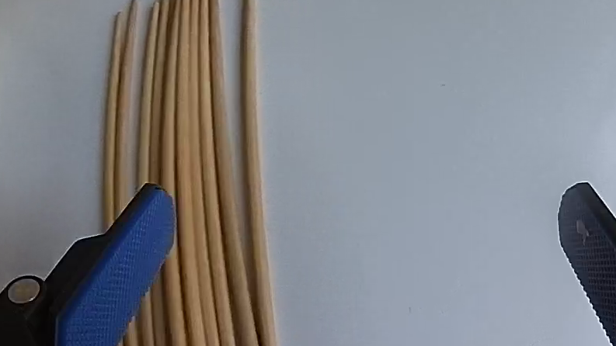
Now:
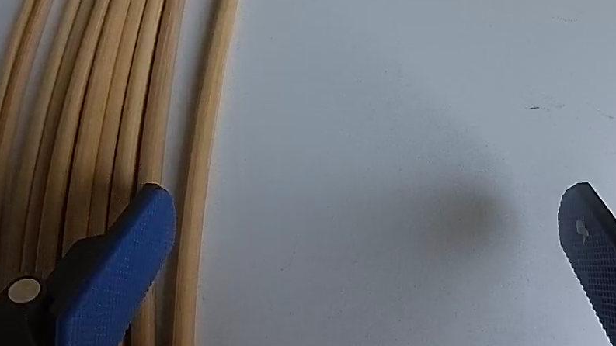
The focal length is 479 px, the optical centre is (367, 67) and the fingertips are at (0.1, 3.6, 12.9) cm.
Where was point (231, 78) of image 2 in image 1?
[263, 142]
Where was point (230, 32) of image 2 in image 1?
[256, 105]
